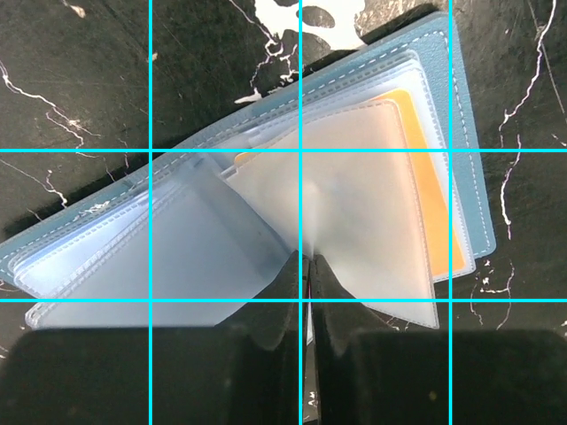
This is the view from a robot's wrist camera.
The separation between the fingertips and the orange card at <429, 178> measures 56 mm.
